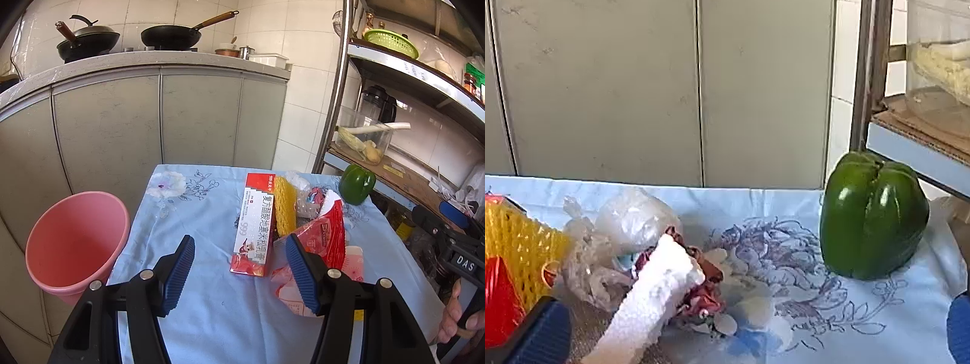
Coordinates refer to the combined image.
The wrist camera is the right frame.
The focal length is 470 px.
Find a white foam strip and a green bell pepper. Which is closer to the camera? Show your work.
White foam strip: at (643, 317), depth ≈ 24.7 cm
Green bell pepper: at (871, 218), depth ≈ 30.6 cm
Compare the depths: 24.7 < 30.6
Answer: white foam strip
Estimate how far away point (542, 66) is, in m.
0.740
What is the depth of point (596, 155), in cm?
86.6
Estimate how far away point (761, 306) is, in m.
0.311
